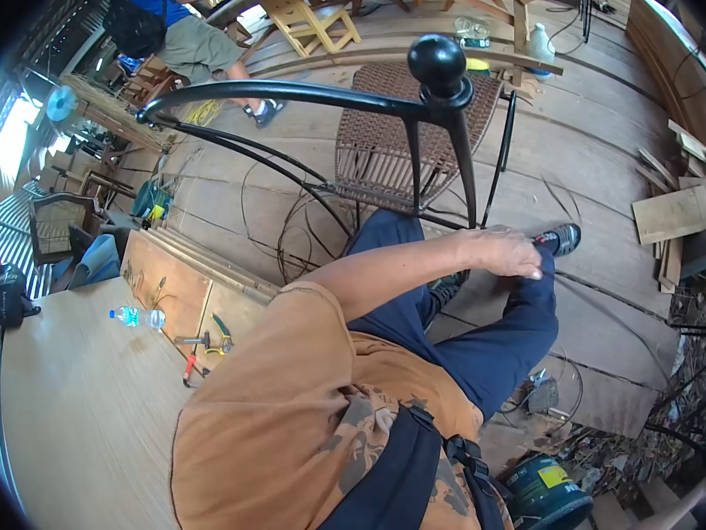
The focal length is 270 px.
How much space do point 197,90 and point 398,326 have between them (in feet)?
1.436

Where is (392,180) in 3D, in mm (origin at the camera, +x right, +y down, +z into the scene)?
(79, -172, 527)

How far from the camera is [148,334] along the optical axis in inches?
34.78

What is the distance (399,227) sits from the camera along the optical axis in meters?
0.510

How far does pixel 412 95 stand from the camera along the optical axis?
531 mm

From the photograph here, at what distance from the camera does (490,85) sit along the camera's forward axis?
0.455 metres

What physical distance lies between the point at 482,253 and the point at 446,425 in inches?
8.74

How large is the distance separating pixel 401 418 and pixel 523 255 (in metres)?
0.264

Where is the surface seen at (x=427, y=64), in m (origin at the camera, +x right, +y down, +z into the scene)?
(0.029, -0.082, 0.084)

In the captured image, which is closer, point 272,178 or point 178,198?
point 272,178

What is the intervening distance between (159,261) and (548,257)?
1.551m

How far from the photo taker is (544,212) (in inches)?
30.41

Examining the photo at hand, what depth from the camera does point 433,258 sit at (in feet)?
1.038

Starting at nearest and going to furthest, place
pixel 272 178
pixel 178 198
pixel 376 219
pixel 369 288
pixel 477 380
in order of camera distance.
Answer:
pixel 369 288 < pixel 477 380 < pixel 376 219 < pixel 272 178 < pixel 178 198

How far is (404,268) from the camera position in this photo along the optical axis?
31.2cm

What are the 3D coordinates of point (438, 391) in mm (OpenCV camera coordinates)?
(112, 166, 317)

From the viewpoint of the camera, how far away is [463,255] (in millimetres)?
315

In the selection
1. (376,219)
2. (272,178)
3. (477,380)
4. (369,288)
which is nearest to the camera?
(369,288)

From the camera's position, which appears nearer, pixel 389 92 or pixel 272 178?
pixel 389 92

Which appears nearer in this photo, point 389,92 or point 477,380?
point 477,380

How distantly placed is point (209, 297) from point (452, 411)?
0.849 metres

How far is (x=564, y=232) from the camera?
0.682m

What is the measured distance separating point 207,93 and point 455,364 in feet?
1.675
